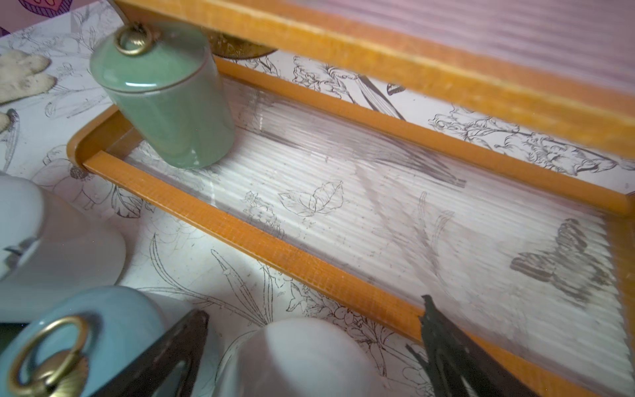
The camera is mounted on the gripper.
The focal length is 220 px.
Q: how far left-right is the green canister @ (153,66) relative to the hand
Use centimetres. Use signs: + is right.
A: -10.9
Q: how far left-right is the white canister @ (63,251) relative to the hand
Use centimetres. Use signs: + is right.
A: -15.5
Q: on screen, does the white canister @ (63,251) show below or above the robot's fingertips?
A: above
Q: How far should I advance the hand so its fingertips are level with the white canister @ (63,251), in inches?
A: 1.8
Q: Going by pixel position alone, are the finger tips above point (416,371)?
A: yes
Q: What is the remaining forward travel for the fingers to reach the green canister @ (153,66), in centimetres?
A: 10.7
